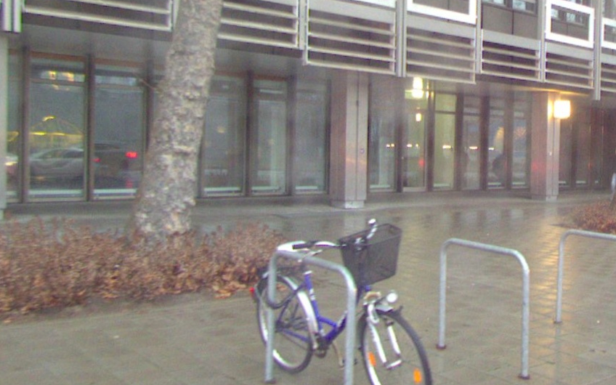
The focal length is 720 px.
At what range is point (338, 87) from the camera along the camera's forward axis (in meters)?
16.7

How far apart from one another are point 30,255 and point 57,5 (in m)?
6.84

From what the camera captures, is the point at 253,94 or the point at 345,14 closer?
the point at 345,14

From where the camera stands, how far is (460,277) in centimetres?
837

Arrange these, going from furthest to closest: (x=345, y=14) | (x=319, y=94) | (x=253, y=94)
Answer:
1. (x=319, y=94)
2. (x=253, y=94)
3. (x=345, y=14)

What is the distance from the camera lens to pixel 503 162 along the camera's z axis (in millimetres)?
27192

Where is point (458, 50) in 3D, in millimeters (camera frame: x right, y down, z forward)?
(3818, -3463, 17858)

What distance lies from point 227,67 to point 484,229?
314 inches

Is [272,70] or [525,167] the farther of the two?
[525,167]

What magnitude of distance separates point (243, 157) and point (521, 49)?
7.82 metres

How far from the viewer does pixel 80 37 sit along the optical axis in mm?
13916

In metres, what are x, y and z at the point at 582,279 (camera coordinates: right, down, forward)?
(3.29, 1.01, 8.30)

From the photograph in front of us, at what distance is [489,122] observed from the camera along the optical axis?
2287 cm

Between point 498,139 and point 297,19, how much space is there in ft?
51.0

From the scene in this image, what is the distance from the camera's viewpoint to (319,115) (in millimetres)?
23149

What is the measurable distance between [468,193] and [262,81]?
22.7 ft

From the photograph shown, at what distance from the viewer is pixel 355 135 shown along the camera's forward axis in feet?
54.5

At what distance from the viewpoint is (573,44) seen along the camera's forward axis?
61.8ft

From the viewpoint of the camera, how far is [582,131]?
1111 inches

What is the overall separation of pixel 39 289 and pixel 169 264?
4.11 ft

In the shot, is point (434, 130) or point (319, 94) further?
point (319, 94)

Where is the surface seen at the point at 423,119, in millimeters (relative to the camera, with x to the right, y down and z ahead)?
(3891, -2345, 23768)

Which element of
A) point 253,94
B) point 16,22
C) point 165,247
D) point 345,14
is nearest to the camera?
point 165,247
